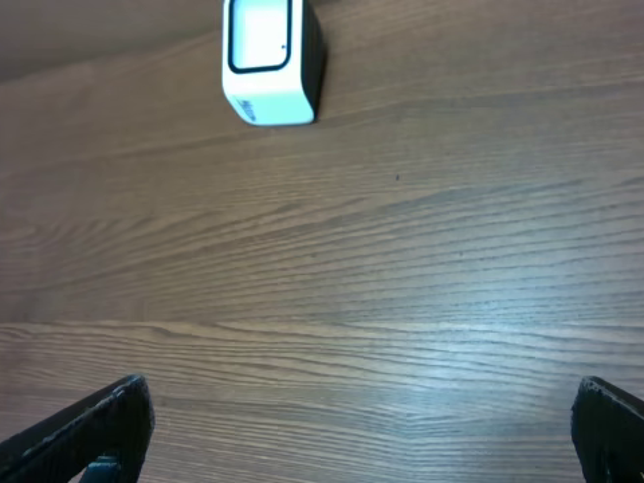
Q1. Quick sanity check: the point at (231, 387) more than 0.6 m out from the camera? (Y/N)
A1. N

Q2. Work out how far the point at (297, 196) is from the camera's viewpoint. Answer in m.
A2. 0.453

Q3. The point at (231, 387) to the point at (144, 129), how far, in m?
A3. 0.348

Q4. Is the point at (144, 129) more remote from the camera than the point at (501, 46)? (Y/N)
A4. Y

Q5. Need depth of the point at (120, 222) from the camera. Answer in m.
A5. 0.539

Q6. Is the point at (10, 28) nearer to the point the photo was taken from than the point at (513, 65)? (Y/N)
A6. N

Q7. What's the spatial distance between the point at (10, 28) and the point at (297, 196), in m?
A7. 0.517

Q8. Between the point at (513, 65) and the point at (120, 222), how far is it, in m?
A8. 0.469

